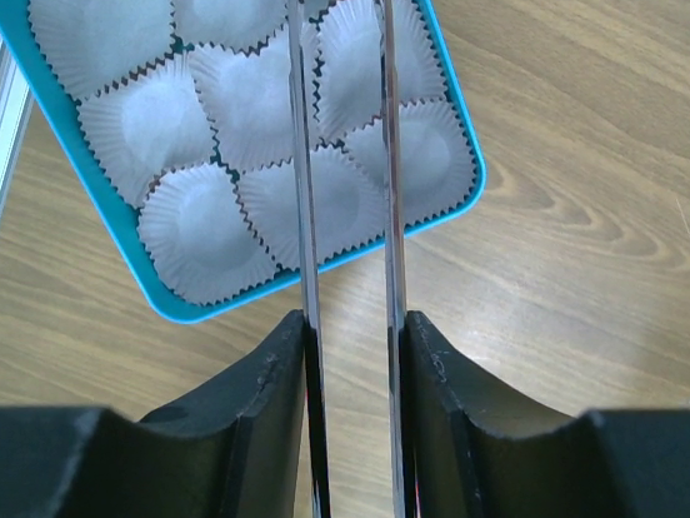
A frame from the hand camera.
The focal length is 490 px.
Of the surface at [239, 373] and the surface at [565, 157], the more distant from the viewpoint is the surface at [565, 157].
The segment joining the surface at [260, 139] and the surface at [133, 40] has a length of 8.1 centimetres.
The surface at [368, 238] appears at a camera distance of 26.8 centimetres.
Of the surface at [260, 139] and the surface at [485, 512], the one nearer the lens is the surface at [485, 512].
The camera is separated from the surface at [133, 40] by 25.4 centimetres.
